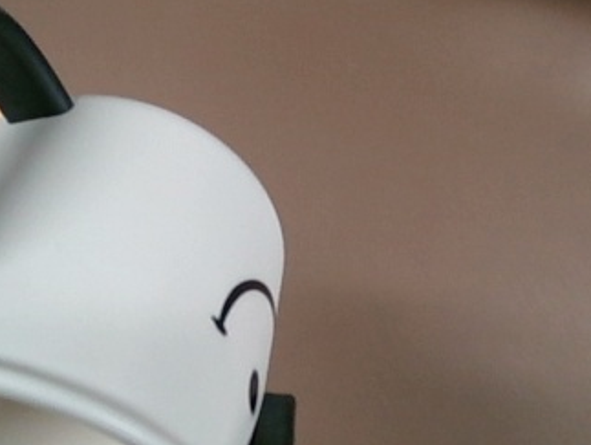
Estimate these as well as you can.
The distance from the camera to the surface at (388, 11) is 22.5 inches.
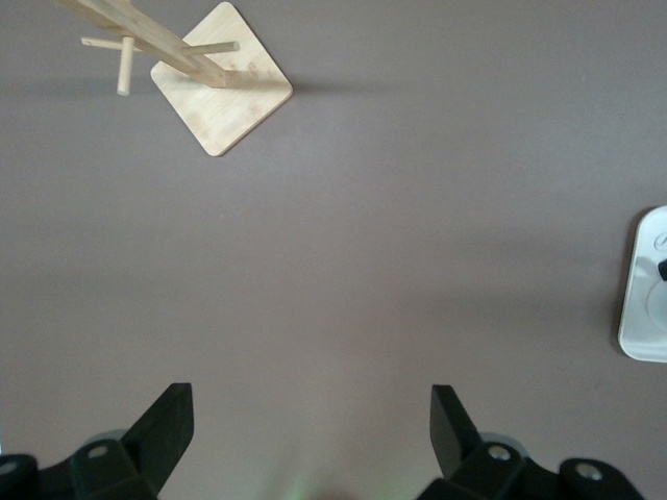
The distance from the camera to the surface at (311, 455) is 26.7 inches.
